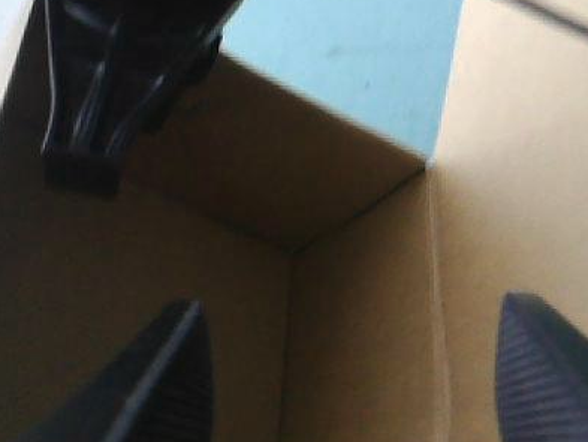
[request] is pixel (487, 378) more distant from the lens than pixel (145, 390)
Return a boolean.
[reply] True
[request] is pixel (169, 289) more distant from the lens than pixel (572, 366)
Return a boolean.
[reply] True
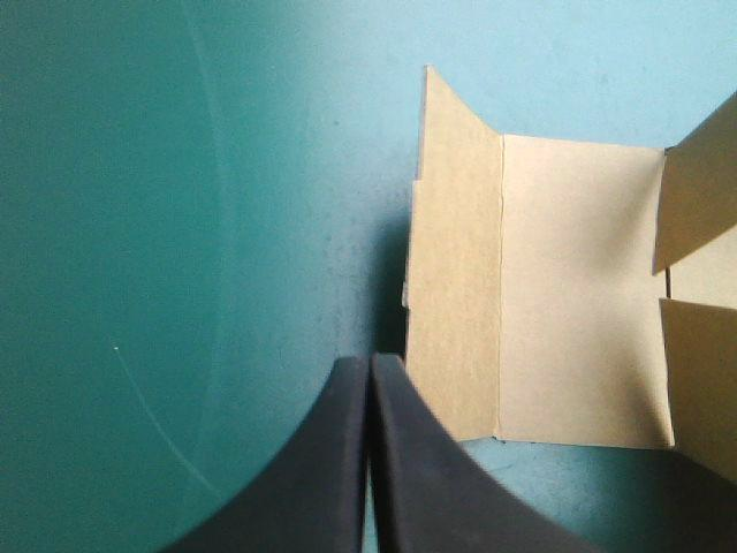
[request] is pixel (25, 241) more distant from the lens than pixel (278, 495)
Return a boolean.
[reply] True
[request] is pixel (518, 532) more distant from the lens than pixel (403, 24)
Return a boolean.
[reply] False
